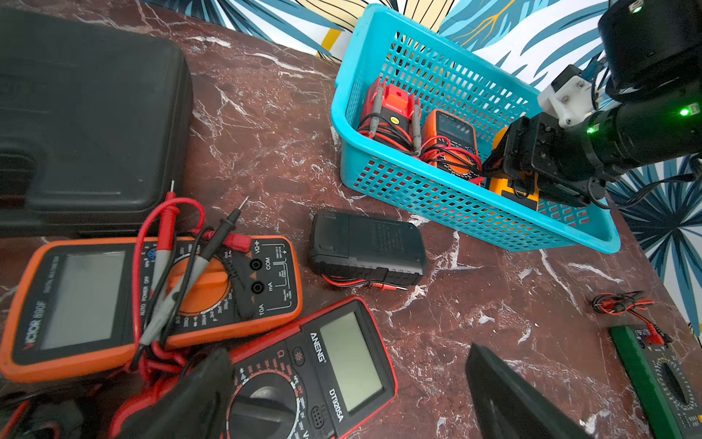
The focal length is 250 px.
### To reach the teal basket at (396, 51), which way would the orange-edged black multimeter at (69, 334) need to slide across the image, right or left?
Right.

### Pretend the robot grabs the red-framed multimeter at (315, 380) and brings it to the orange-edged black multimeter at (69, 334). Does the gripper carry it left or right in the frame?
Left.

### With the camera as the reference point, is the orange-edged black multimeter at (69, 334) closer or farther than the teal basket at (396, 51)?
Closer.

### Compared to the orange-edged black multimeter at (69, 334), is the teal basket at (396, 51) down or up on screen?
Up.

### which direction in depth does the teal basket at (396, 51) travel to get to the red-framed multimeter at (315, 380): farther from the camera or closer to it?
Closer.

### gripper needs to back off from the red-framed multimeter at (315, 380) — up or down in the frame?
Up.

